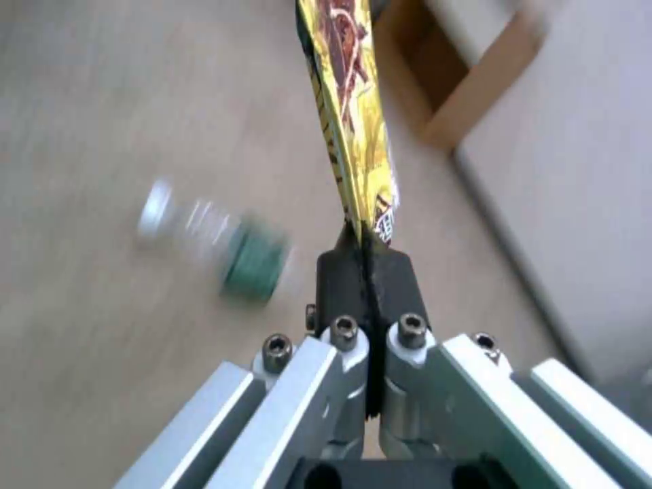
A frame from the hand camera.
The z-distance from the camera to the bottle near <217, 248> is 0.418 m.
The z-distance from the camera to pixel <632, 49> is 1.067 m.
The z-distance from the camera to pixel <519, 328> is 1.105 m.
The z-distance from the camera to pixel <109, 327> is 0.295 m.
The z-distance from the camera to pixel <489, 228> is 1.332 m.
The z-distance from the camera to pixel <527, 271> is 1.247 m.
